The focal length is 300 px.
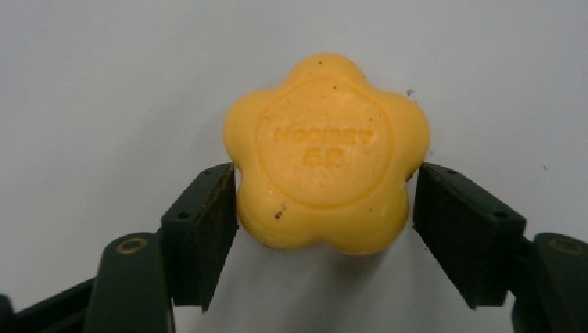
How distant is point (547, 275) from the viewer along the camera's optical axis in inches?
2.19

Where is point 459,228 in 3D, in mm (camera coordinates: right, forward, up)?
(42, 75, -15)

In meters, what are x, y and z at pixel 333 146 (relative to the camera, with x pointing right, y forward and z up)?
(0.011, 0.085, 0.006)

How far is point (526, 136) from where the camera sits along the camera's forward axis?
0.376ft

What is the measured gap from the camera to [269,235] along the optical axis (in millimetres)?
84

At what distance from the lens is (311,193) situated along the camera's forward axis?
83 millimetres

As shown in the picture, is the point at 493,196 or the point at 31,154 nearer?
the point at 493,196

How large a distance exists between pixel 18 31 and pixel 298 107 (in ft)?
0.510

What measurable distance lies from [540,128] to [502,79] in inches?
0.93

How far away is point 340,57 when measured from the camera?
0.315 ft

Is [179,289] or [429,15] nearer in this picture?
[179,289]

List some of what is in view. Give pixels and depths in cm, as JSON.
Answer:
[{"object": "soap", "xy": [326, 153], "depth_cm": 8.5}]

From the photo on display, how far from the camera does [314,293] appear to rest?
0.108 metres

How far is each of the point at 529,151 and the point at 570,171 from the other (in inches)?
0.60

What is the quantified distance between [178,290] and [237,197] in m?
0.025

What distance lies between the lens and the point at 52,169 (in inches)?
5.05

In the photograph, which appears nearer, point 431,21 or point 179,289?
point 179,289

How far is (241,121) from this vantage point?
0.298 ft
